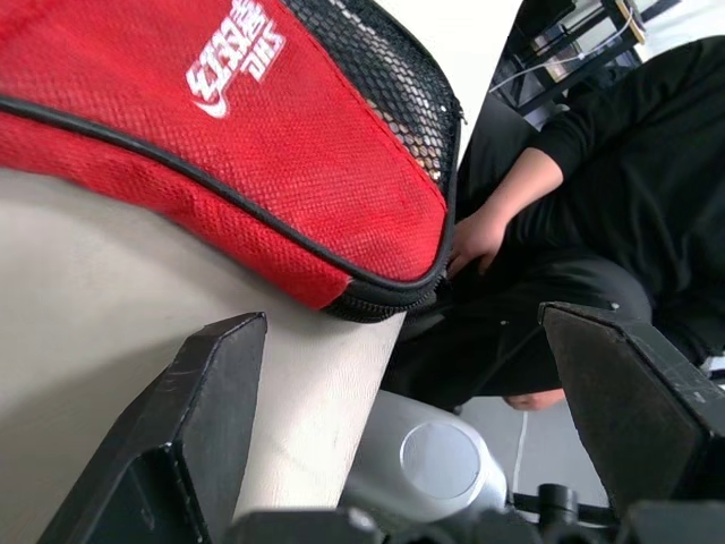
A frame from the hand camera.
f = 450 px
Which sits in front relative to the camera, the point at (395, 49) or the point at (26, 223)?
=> point at (26, 223)
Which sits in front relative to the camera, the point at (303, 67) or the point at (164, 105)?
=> point at (164, 105)
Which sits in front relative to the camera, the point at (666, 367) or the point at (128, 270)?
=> point at (666, 367)
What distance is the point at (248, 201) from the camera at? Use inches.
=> 4.1
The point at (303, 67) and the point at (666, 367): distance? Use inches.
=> 4.7
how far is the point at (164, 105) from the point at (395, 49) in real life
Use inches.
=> 3.8
